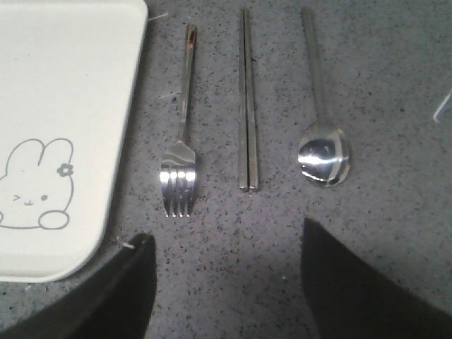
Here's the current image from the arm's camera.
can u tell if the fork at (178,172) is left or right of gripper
left
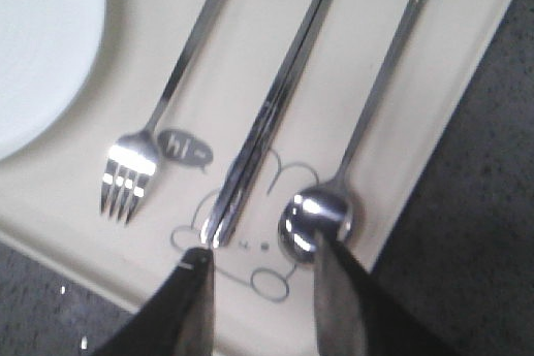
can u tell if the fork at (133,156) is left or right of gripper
left
